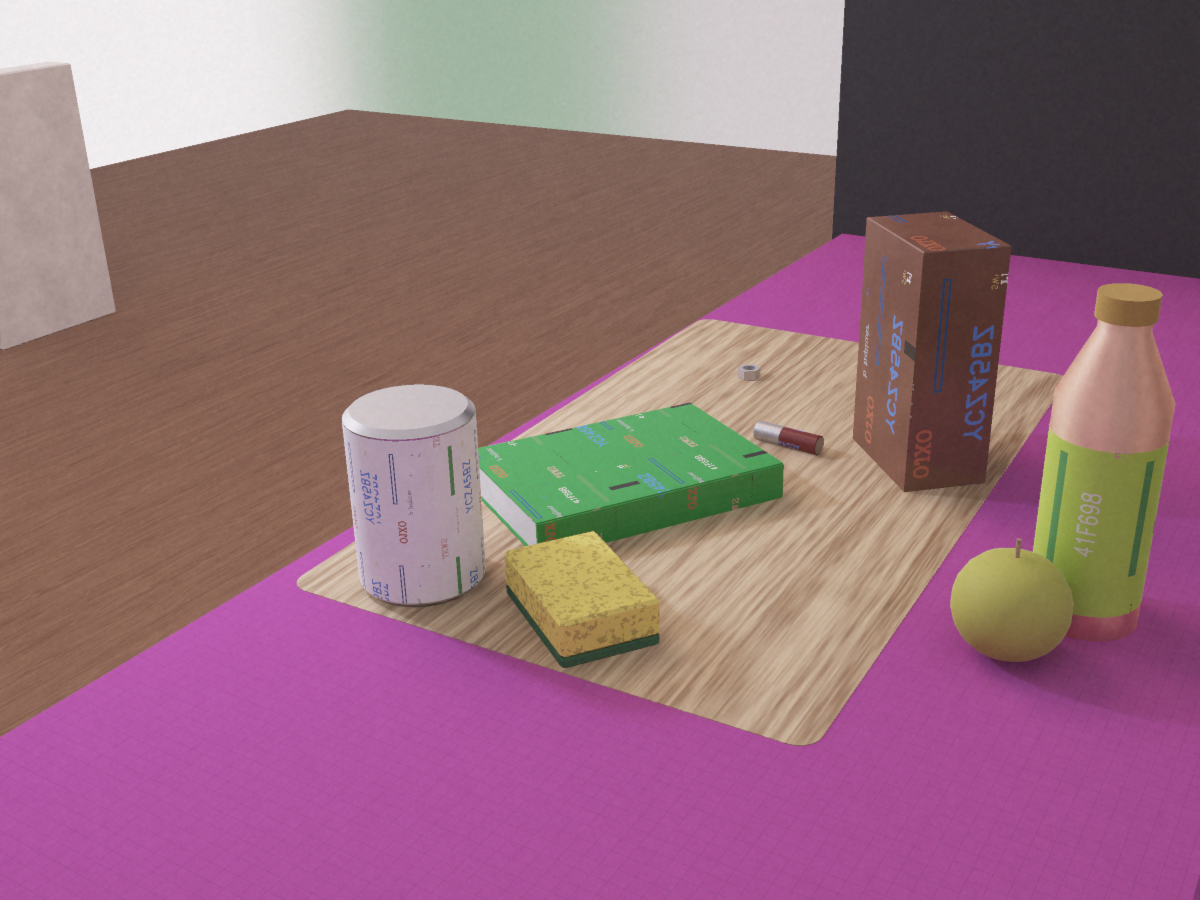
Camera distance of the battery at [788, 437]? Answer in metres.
0.919 m.
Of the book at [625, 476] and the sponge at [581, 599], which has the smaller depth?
The sponge.
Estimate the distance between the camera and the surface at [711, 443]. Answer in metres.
0.877 m.
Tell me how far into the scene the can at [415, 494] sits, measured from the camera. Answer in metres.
0.705 m.
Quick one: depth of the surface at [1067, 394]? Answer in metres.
0.659 m.
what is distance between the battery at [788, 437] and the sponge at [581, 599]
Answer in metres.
0.286 m.
